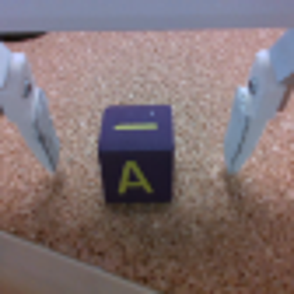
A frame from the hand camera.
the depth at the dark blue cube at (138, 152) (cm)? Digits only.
16.2
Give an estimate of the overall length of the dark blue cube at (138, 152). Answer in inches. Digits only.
1.8
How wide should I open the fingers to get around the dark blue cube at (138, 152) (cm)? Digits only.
3.2
